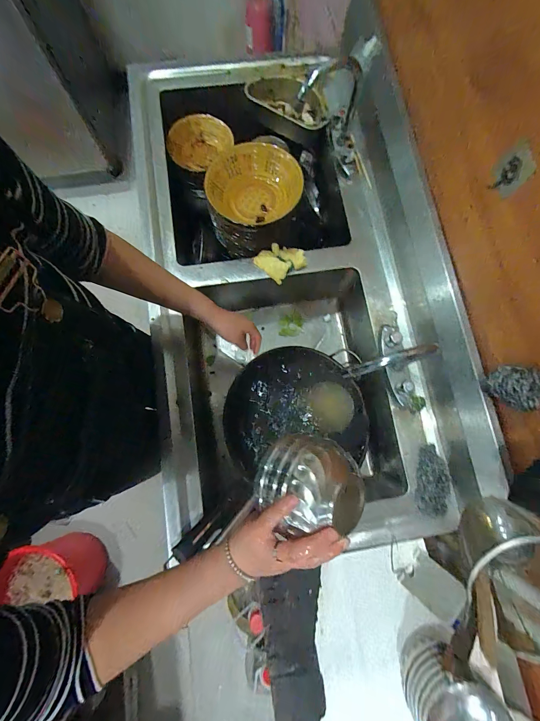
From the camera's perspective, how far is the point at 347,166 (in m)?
0.713

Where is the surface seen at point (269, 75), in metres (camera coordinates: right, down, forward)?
(-0.002, -0.689, 0.748)

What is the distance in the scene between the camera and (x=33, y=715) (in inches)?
10.67

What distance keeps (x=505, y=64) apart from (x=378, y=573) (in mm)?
875

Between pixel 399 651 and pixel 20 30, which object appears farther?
pixel 20 30

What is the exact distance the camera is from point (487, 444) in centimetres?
51.2

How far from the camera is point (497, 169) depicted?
45.1 cm

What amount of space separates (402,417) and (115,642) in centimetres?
55.1

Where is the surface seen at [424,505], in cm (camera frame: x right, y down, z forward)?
(29.0, 27.1, 57.7)

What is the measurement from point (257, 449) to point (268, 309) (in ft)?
1.194

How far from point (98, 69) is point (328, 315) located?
1141 millimetres

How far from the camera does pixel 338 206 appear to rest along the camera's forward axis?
3.126ft

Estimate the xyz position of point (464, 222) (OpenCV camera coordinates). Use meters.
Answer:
(0.336, -0.239, 0.535)

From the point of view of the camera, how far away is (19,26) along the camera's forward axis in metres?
0.959

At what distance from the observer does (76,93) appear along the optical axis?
1098 millimetres

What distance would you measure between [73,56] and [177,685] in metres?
2.206

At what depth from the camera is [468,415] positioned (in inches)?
21.31

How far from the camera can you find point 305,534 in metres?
0.316

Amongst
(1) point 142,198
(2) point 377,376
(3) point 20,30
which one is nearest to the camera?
(1) point 142,198

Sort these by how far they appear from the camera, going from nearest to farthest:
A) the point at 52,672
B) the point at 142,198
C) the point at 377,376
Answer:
the point at 52,672 → the point at 142,198 → the point at 377,376

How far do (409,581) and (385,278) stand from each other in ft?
1.908

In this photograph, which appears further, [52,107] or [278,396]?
[52,107]

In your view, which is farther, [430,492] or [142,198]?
[142,198]
